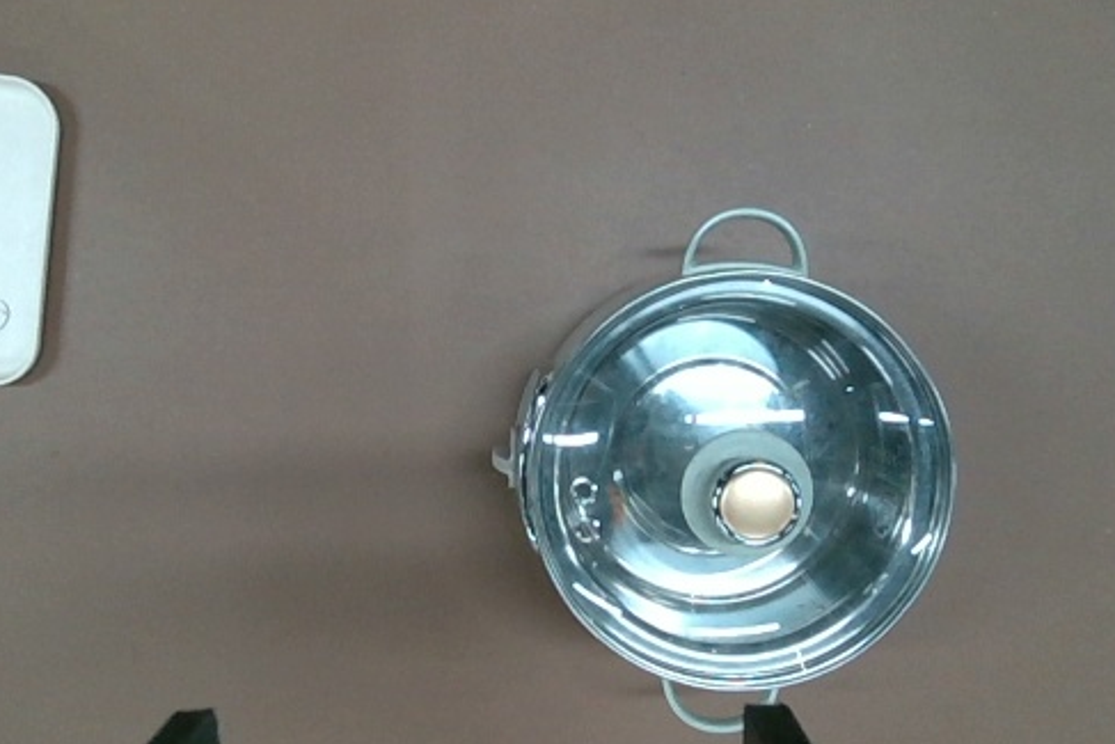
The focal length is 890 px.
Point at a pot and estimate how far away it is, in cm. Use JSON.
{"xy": [738, 504], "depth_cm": 46.5}
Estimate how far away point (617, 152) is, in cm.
61.8
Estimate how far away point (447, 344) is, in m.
0.633
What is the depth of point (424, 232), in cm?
62.7
